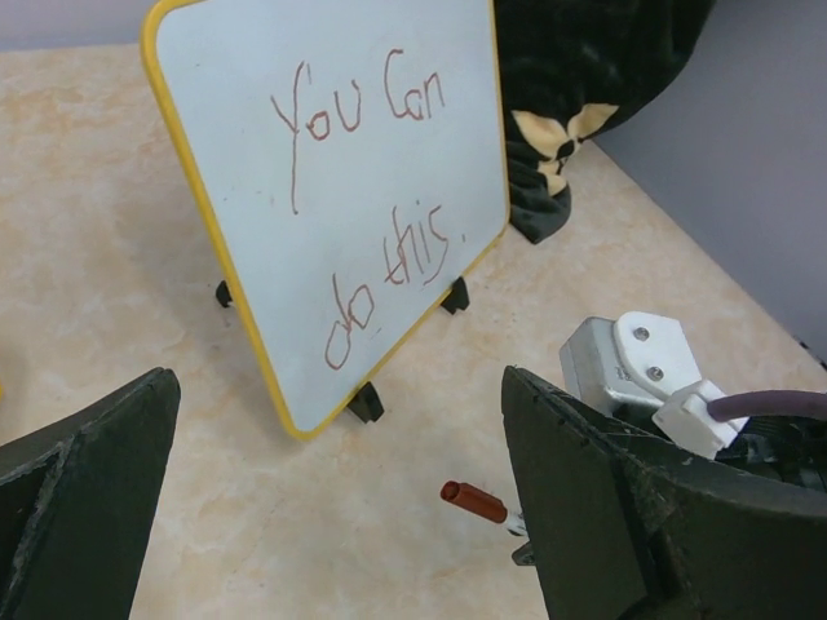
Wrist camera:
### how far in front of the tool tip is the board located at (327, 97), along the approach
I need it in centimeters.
roughly 24.0 cm

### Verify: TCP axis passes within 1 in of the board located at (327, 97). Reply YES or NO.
NO

